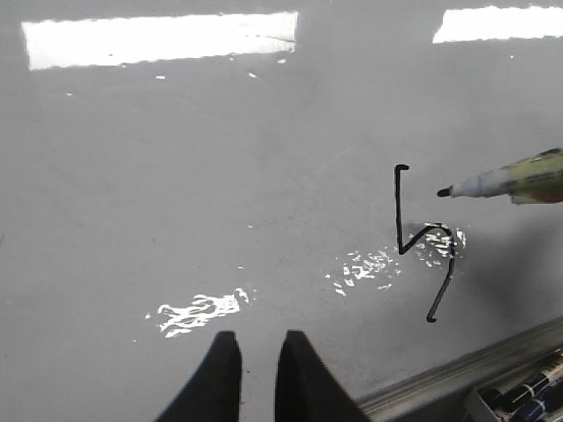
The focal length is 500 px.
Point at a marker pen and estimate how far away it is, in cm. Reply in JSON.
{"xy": [552, 175], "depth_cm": 27.8}
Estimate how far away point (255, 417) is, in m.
0.277
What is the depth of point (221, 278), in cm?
27.7
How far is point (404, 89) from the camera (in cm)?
34.5
